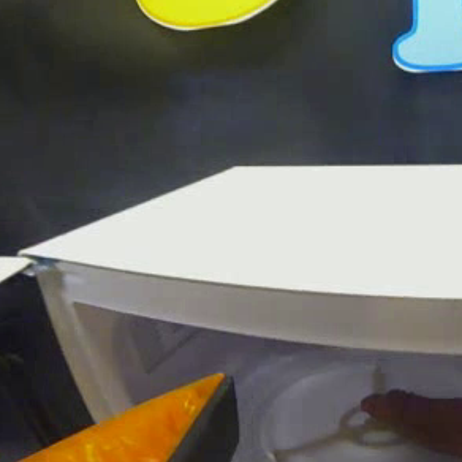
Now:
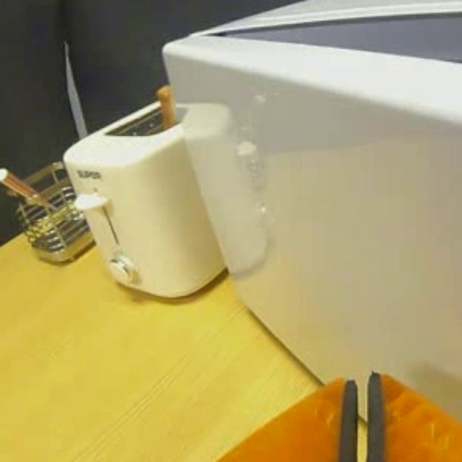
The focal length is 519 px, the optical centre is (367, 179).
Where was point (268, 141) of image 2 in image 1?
out of view
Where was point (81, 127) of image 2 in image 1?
out of view
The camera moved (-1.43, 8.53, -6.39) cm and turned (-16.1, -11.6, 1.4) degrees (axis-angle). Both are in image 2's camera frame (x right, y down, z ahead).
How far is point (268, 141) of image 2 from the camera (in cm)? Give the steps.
Match in image 1: out of view, so can't triangulate
Depth by eye ~ 21.4 cm
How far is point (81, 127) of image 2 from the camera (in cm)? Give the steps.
Match in image 1: out of view, so can't triangulate
Depth by eye ~ 98.3 cm
